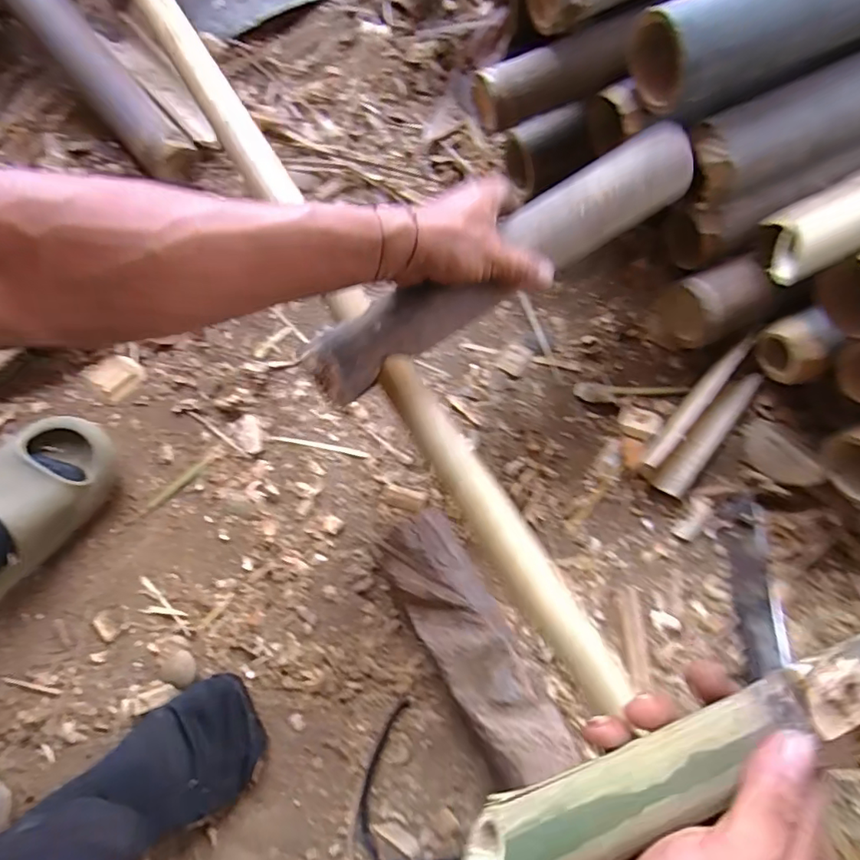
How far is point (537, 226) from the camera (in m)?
0.39
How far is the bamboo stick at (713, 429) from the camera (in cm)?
51.9
